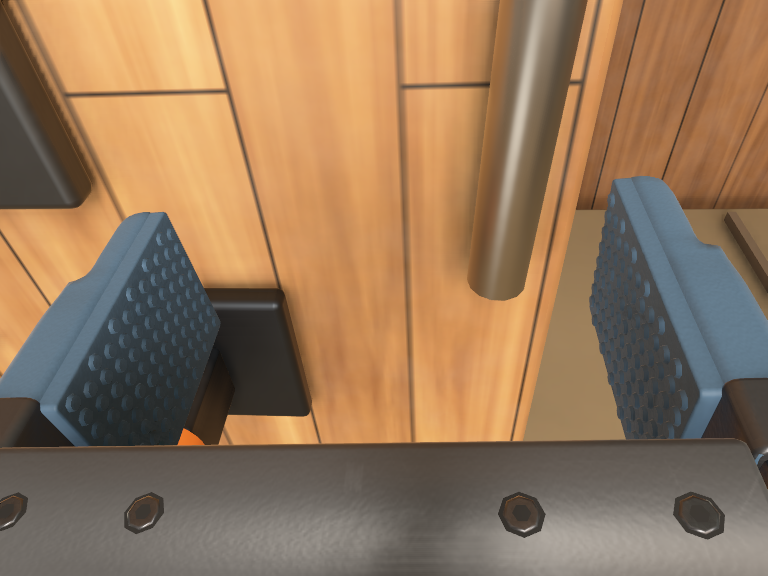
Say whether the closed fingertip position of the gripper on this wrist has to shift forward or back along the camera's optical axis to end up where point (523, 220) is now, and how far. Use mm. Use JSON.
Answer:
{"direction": "forward", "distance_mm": 163}

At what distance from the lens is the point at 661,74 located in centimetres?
103.2

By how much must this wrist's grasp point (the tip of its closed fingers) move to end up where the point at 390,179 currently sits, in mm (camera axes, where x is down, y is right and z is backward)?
(-56, 3, -191)

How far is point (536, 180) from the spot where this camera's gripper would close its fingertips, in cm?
17.1

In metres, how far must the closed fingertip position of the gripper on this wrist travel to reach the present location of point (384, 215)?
0.213

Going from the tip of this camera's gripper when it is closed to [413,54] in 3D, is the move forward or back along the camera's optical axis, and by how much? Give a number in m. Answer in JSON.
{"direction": "forward", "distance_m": 0.140}

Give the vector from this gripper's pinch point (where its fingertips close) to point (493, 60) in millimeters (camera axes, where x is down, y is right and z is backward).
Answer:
(-96, 48, -121)

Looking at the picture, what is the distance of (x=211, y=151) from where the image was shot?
31.7 cm

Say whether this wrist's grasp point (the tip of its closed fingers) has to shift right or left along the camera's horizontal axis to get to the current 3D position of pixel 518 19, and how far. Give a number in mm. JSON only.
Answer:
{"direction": "right", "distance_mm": 54}

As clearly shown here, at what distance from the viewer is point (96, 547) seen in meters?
0.063

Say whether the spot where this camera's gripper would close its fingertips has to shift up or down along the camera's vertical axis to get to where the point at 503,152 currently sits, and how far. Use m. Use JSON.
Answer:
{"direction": "up", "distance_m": 0.059}

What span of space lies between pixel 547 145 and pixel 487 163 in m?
0.030

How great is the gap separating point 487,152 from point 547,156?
0.029 meters

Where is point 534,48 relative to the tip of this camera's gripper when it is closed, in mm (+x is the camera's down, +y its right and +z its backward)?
(-93, 61, -100)

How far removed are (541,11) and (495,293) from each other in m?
0.158

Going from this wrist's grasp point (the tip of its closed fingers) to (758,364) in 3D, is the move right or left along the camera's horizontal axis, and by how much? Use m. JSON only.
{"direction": "right", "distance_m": 0.050}

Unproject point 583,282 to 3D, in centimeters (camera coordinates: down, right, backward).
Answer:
(-1.0, 35.0, -97.8)

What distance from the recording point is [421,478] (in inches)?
2.51

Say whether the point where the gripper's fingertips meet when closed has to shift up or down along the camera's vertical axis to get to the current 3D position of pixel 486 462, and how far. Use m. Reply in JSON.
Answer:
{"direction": "down", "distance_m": 0.027}

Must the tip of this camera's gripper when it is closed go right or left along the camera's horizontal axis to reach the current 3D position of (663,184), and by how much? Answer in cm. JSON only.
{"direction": "right", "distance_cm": 5.3}
